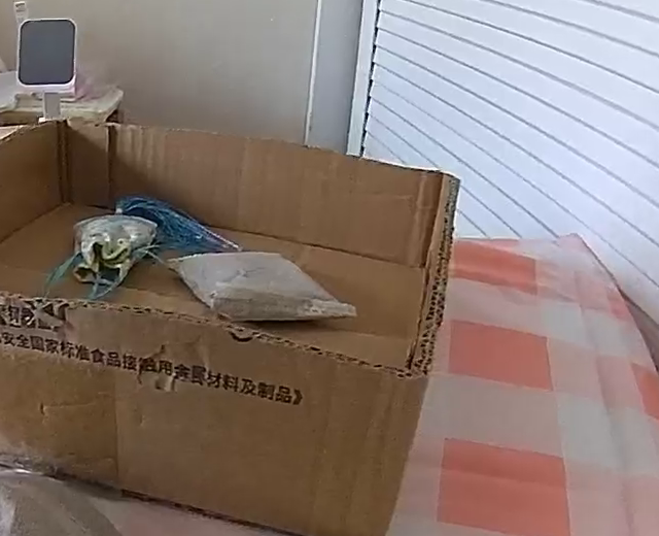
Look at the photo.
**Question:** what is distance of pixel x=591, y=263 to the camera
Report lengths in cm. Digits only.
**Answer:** 56

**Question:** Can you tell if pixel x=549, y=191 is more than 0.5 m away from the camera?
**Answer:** yes

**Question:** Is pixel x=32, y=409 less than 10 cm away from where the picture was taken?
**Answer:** no

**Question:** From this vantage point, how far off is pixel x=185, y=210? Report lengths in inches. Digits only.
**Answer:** 19

